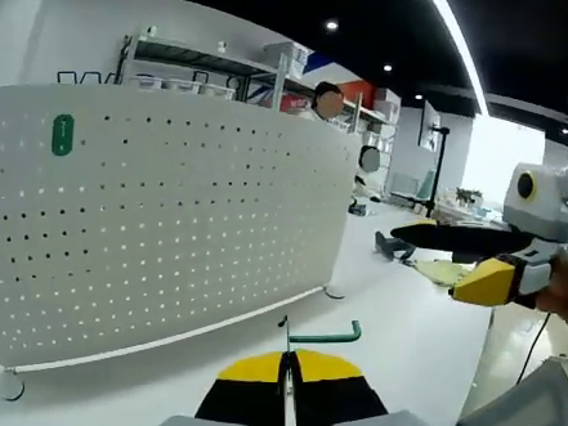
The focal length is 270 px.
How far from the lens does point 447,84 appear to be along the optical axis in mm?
4153

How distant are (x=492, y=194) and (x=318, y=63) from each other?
13.589 feet

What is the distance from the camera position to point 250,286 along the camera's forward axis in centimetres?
47.3

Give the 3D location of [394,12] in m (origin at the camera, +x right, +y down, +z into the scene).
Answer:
(1.350, -2.485, 2.469)

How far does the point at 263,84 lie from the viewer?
3.109 meters

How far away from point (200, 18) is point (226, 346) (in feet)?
10.242

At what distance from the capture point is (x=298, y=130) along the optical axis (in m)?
0.438

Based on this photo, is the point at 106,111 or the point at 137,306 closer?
the point at 106,111

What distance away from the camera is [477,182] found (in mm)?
4501

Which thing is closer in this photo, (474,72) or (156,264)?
(156,264)

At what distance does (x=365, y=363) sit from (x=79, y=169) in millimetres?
505

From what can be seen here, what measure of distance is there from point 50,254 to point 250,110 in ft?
1.065

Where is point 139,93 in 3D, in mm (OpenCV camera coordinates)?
(-162, -137, 256)

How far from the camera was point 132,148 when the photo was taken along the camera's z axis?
0.893 feet

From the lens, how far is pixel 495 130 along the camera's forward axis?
415.4cm

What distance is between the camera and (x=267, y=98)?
318.8cm

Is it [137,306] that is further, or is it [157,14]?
[157,14]
